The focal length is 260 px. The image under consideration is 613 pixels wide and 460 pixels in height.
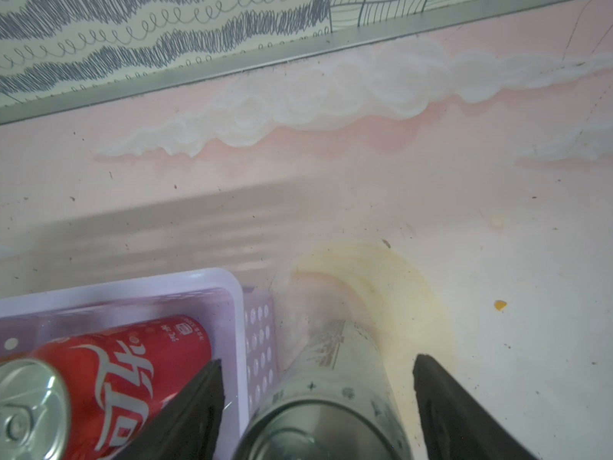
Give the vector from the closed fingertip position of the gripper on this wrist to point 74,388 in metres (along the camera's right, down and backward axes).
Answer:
(-0.111, 0.019, -0.028)

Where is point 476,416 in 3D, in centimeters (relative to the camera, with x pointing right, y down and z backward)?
(4.3, 4.4, -6.4)

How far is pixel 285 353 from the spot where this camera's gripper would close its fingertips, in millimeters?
133

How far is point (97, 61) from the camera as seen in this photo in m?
0.302

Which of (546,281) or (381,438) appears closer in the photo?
(381,438)

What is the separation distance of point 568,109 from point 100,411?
1.242 feet

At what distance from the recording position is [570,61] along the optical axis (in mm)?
217

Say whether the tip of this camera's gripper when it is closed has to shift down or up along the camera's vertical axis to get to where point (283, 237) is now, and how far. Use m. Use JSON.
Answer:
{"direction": "up", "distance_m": 0.042}

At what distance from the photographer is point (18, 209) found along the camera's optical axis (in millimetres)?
300

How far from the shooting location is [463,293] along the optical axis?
0.202m

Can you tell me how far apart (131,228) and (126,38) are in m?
0.189

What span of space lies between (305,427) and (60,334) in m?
0.298

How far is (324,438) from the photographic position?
0.236 feet

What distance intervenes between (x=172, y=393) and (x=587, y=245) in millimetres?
320

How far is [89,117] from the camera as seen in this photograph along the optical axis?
30.7 cm

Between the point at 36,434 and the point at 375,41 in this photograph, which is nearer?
the point at 36,434

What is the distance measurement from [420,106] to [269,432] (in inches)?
10.10

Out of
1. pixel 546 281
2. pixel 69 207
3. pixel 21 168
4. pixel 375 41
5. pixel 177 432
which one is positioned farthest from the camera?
pixel 21 168

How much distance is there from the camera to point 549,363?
7.21 inches

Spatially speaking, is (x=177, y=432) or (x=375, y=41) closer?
(x=177, y=432)

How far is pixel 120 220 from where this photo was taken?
0.894 feet

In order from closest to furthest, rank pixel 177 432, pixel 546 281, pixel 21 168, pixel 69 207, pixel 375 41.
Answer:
pixel 177 432 → pixel 546 281 → pixel 375 41 → pixel 69 207 → pixel 21 168

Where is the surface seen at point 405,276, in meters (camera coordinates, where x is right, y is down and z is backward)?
(0.083, 0.036, -0.212)

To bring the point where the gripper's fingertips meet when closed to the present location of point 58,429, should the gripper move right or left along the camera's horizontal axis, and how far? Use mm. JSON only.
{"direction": "left", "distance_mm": 114}

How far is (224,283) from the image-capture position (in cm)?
15.3

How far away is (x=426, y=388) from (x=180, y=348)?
0.172m

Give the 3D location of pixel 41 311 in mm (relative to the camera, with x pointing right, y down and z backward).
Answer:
(-169, 48, -173)
